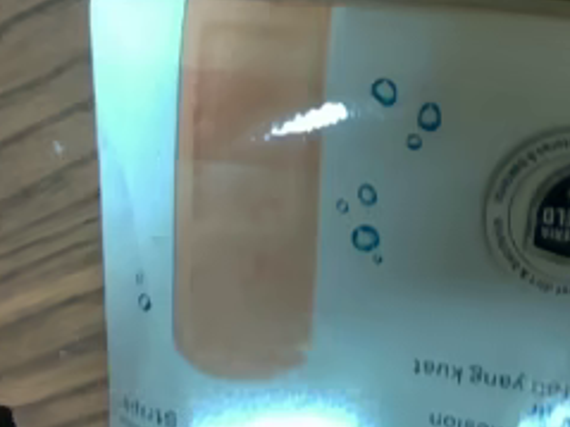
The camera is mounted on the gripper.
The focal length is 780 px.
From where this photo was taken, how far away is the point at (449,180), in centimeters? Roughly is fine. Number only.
10
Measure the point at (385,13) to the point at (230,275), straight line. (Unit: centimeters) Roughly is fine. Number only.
4
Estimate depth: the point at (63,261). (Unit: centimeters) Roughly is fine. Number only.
16
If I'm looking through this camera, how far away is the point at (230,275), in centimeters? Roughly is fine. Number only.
11
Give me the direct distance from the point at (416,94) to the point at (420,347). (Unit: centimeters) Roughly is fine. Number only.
4
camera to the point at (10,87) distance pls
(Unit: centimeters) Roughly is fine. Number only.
15
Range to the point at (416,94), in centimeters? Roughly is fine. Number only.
10
